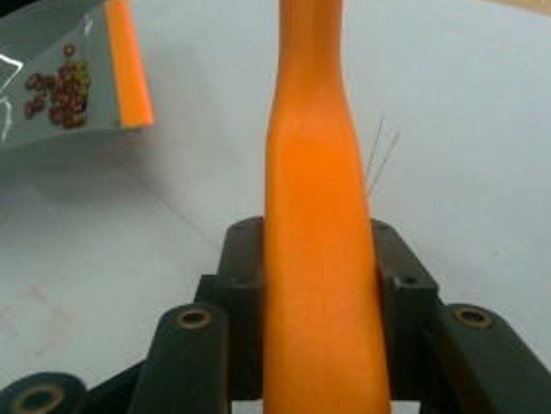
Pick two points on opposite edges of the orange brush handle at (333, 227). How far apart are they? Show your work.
True size ≈ 2.2 cm
Opposite edges: (266, 230), (370, 226)
Size in the image = √((370 - 266)² + (230 - 226)²) = 104 px
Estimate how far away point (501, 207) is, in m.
0.225
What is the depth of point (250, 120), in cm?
30.1
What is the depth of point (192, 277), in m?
0.234
